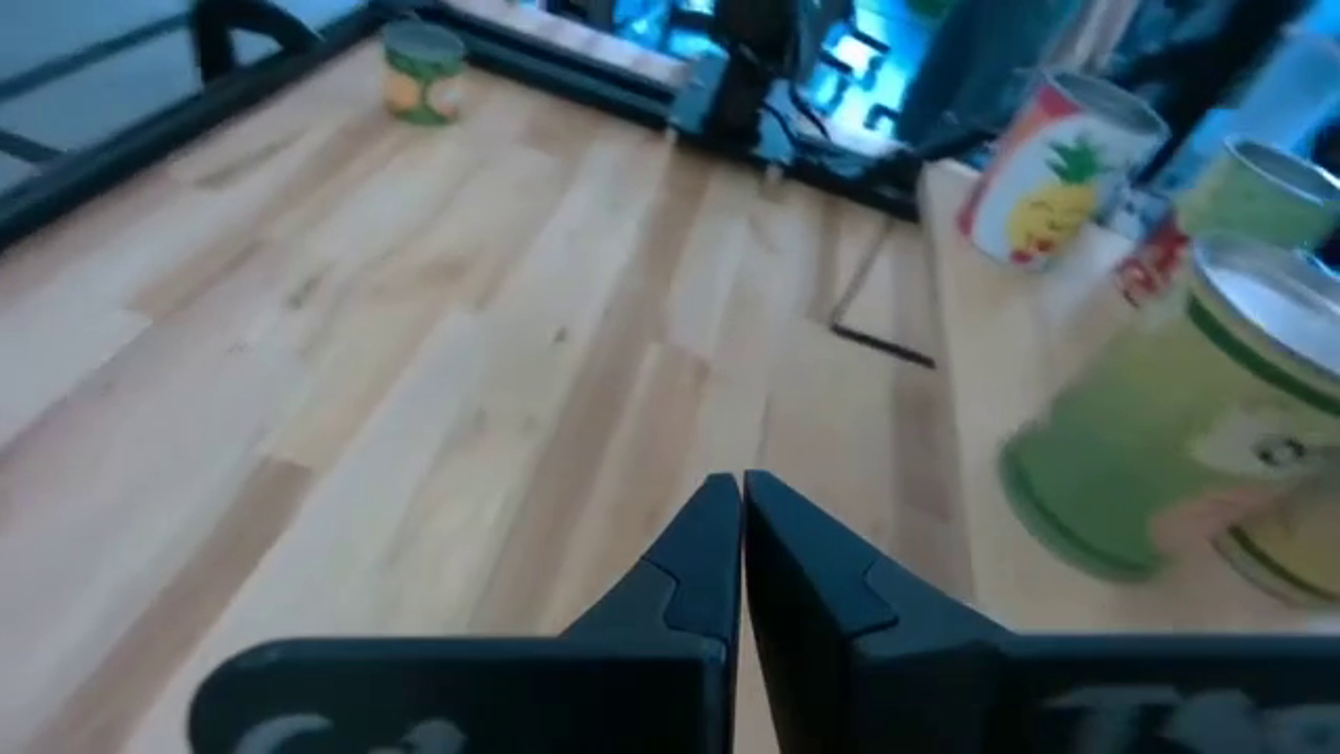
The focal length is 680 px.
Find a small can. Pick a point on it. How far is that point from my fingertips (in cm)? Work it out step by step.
Where the fingertips would meet: at (739, 502), depth ≈ 11.0 cm
Small can: at (426, 51), depth ≈ 55.3 cm
Forward = object depth - fingertip depth = 55.3 - 11.0 = 44.3 cm
Right of the fingertips ≈ -21.6 cm
Down from the fingertips ≈ -29.2 cm
Distance = sqrt(forward^2 + right^2 + down^2) = sqrt(44.3^2 + (-21.6)^2 + (-29.2)^2) = 57.3 cm
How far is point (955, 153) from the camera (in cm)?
63.3
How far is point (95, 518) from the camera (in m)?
0.301
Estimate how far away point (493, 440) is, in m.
0.384
